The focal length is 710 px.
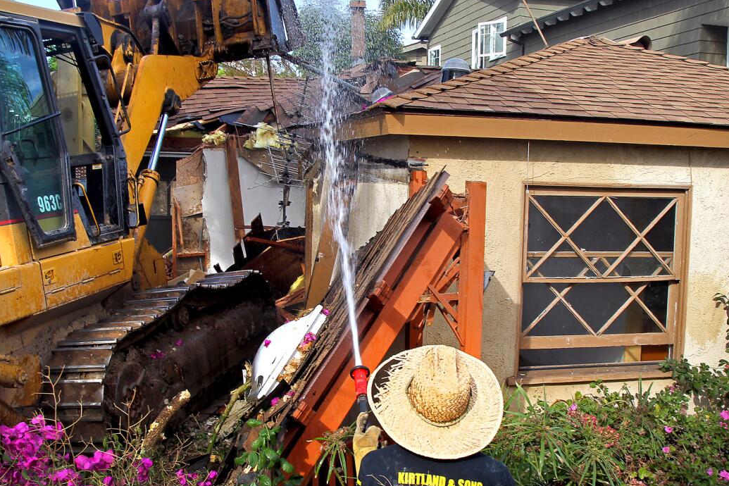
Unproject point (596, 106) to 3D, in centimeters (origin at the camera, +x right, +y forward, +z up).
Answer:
(189, 588, 112)

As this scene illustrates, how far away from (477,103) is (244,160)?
6.60 meters

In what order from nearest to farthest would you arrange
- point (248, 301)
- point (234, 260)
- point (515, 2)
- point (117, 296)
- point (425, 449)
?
point (425, 449)
point (117, 296)
point (248, 301)
point (234, 260)
point (515, 2)

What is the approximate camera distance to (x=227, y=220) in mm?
11408

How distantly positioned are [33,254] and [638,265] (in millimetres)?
4822

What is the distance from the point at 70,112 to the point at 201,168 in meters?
5.50

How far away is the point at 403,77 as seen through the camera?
36.2ft

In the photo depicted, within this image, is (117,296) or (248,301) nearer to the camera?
(117,296)

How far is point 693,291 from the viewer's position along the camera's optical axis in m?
6.23

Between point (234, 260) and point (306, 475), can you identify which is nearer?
point (306, 475)

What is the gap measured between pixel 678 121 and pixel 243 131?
7.81 m

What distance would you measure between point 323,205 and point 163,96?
2.35 metres

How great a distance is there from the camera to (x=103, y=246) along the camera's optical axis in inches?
216

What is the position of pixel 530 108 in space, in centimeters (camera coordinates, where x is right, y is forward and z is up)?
(130, 561, 105)

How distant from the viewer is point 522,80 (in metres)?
6.38

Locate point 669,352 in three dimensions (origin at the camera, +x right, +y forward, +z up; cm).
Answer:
(269, 629, -97)

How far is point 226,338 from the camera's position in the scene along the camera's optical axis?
680 centimetres

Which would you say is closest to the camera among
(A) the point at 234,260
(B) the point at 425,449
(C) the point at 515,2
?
(B) the point at 425,449

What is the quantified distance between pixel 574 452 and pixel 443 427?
8.13 feet

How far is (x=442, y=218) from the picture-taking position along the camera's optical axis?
13.2 ft

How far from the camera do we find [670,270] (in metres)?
6.21

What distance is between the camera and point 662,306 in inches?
248

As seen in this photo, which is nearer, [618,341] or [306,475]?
[306,475]
